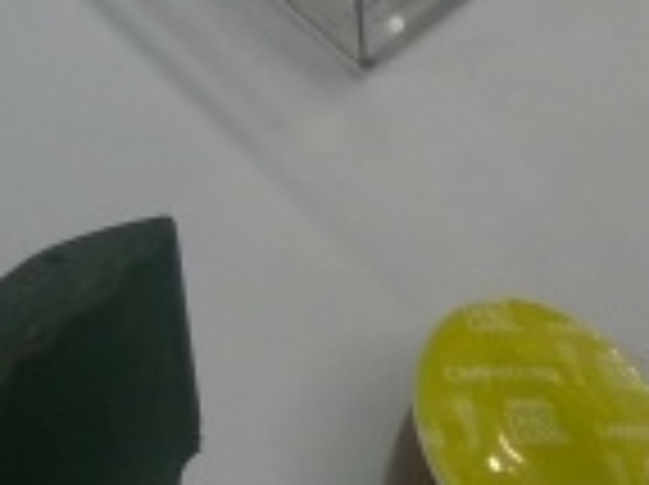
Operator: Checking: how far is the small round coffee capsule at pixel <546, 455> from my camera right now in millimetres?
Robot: Around 152 millimeters.
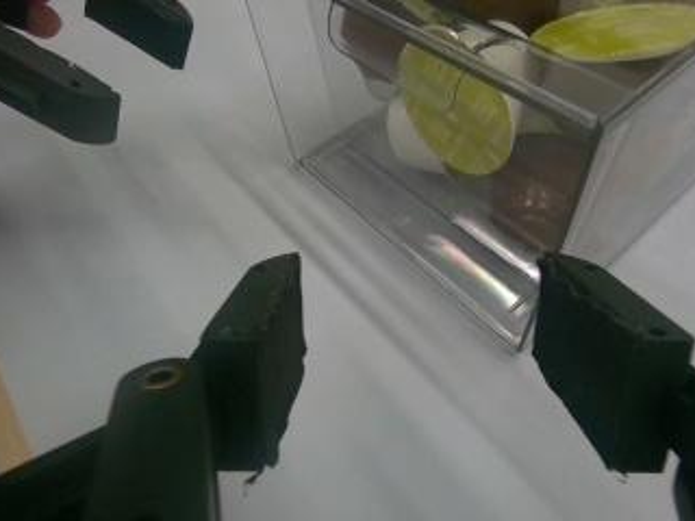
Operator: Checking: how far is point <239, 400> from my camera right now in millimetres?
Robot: Around 72 millimeters.
